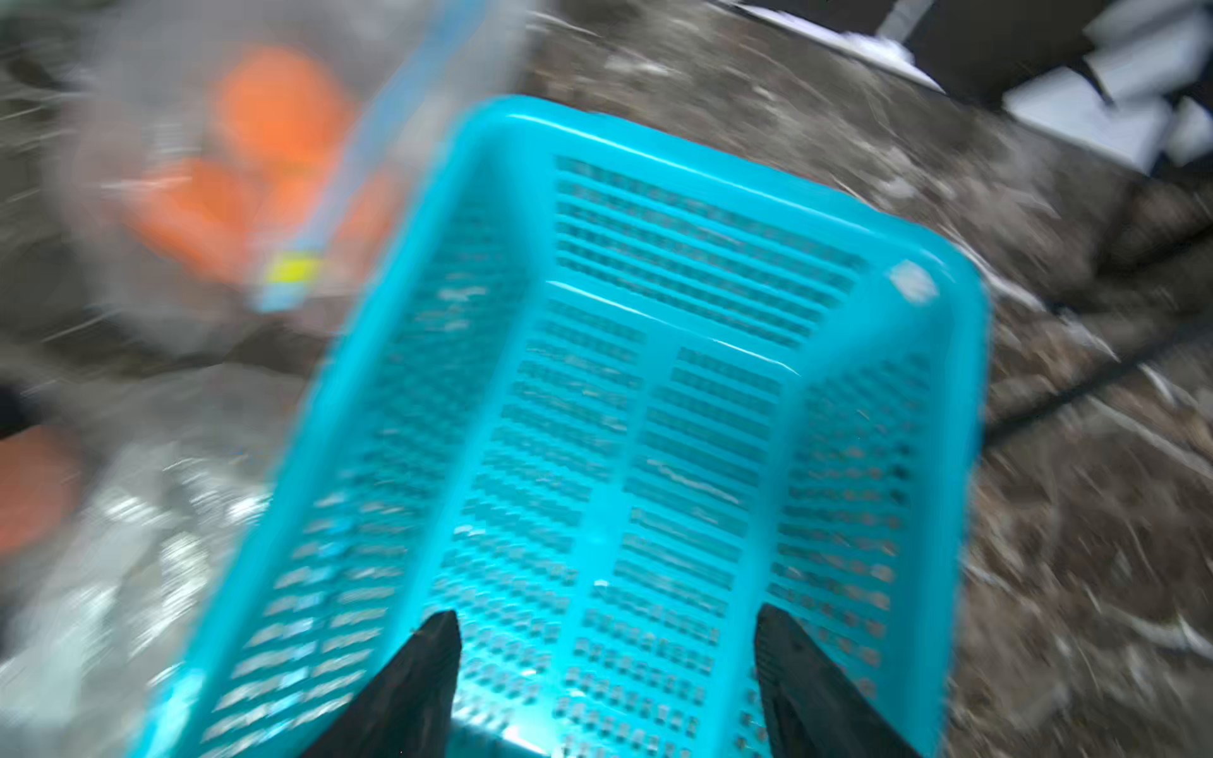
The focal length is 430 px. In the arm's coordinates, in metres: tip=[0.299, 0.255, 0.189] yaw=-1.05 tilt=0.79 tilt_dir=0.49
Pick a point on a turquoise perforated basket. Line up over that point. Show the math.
Turquoise perforated basket: pixel (657, 151)
Where the gripper would land: (593, 577)
Gap right in the picture ≈ 0.027 m
Gap up in the picture ≈ 0.190 m
Picture right, in the arm's axes = (cos(yaw), sin(yaw)) = (cos(-1.05), sin(-1.05)) = (0.498, -0.867)
Picture up, in the arm's axes = (-sin(yaw), cos(yaw)) = (0.867, 0.498)
Move = gap right * picture right + gap up * picture up = 0.027 * (0.498, -0.867) + 0.190 * (0.867, 0.498) = (0.178, 0.071) m
Goal = tip + move = (0.299, 0.255) + (0.178, 0.071) = (0.477, 0.326) m
Length of the move = sqrt(0.178^2 + 0.071^2) = 0.192 m
Already lined up (within 0.02 m)? 0.192 >= 0.02, so no
